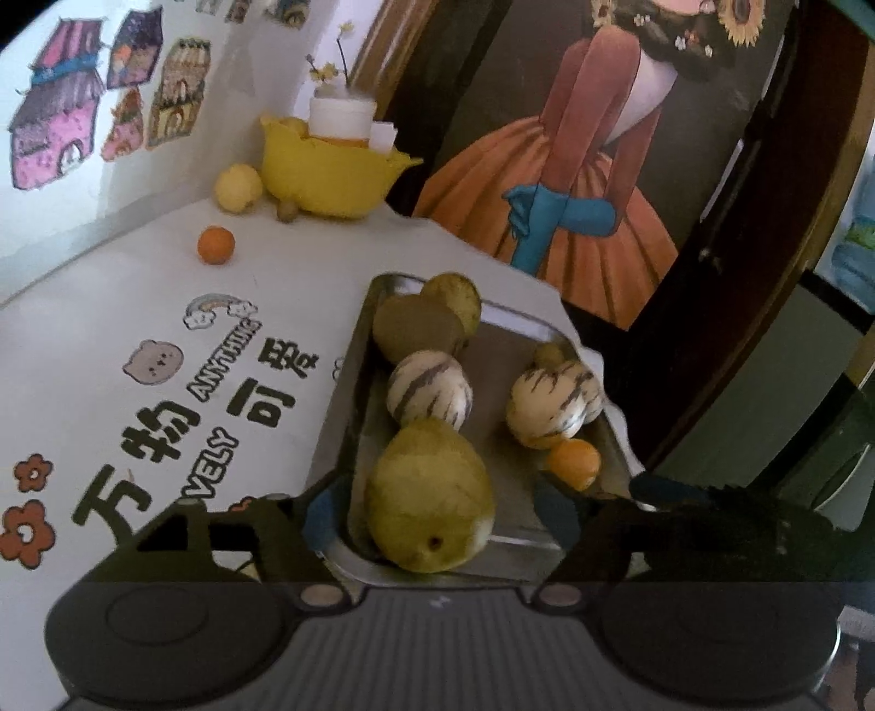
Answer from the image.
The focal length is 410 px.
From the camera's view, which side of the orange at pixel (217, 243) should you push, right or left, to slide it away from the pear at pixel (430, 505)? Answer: right
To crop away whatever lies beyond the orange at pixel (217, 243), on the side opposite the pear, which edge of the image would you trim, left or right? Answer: left
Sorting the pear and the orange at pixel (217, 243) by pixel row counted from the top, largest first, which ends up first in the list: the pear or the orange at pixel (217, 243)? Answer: the pear
